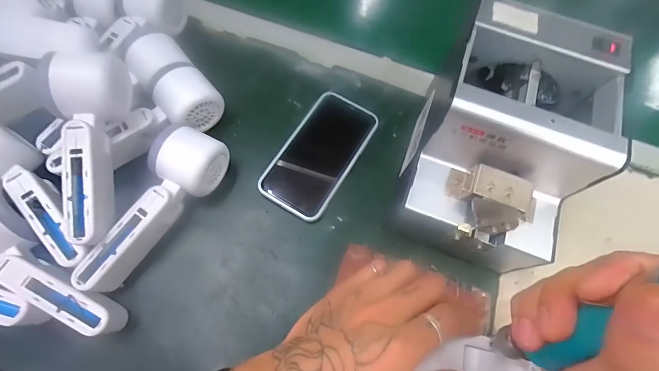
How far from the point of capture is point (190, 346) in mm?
302

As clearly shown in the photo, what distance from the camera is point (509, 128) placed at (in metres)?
0.238

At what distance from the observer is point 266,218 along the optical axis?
342 mm

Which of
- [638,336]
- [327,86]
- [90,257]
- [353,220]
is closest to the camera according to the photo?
[638,336]

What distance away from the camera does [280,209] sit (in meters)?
0.346

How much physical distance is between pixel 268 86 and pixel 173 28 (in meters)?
0.124

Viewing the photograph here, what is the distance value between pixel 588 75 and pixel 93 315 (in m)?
0.433

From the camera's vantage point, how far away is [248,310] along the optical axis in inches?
12.48

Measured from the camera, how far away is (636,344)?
126 mm

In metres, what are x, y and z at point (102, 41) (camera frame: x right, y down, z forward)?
(-0.228, -0.144, 0.341)

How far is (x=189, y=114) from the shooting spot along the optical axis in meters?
0.336

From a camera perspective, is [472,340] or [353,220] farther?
[353,220]

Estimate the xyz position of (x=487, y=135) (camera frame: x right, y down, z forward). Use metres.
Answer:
(0.115, -0.036, 0.247)

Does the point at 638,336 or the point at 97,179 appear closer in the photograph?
the point at 638,336

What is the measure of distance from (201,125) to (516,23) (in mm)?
305

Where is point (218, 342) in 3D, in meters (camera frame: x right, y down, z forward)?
(-0.100, 0.141, 0.306)

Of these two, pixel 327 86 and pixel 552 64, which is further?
pixel 327 86

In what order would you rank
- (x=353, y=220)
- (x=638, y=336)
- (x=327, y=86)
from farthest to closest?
(x=327, y=86) > (x=353, y=220) > (x=638, y=336)

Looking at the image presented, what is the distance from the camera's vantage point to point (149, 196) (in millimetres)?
301

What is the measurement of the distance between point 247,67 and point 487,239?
0.328 meters

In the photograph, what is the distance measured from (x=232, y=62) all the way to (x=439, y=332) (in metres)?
0.369

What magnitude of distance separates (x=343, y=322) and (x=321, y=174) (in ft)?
0.557

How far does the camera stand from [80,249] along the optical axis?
11.04 inches
